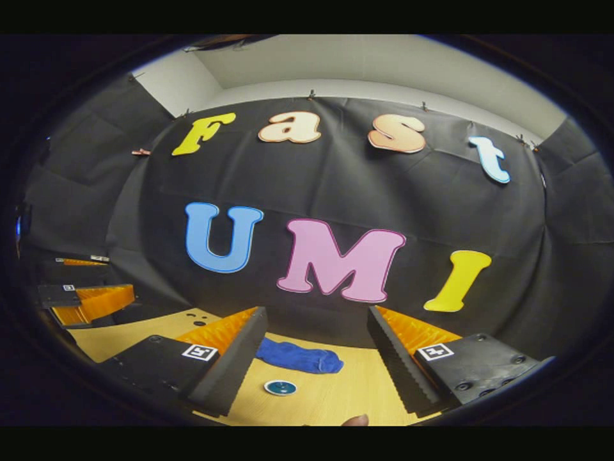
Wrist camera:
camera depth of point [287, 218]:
617 mm
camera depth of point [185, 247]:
685 mm
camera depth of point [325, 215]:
592 mm
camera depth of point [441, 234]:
521 mm
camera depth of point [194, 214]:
676 mm
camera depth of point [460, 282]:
492 mm
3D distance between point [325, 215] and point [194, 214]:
514 mm
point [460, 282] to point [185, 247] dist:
1082 mm
